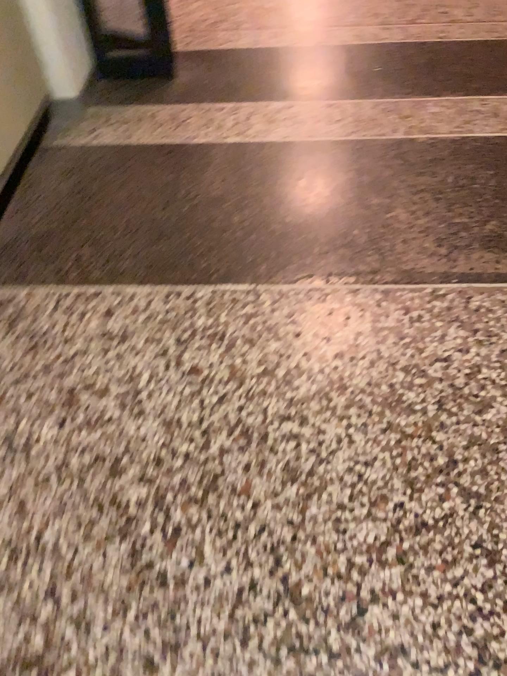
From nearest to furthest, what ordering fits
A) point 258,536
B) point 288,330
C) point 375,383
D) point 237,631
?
point 237,631
point 258,536
point 375,383
point 288,330

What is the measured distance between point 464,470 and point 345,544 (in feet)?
1.03

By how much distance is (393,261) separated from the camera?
1652mm

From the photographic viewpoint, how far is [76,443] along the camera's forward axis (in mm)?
1326

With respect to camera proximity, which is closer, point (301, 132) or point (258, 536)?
point (258, 536)

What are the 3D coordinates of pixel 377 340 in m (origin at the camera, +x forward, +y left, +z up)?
(1.47, -0.33, -0.03)

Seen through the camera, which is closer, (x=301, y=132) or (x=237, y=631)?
(x=237, y=631)

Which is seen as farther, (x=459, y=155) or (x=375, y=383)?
(x=459, y=155)

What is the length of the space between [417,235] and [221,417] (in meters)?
0.85

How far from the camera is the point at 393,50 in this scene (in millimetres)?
2564

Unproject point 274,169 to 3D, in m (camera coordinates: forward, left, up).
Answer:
(1.99, -0.08, 0.58)

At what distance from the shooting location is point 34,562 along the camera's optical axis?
1157 millimetres

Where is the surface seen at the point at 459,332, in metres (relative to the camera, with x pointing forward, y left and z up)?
(1.47, -0.54, 0.00)

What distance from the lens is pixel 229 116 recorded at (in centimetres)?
225

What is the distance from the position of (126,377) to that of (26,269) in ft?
1.85

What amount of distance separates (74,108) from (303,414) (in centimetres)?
173

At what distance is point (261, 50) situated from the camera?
2.64 metres

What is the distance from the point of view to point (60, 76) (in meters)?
2.17

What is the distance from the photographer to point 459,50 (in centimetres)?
254

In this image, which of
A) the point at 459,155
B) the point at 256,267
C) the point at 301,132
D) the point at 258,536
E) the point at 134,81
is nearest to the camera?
the point at 258,536

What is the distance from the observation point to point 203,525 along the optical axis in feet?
3.89

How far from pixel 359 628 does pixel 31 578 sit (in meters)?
0.65

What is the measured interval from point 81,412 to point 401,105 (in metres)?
1.72
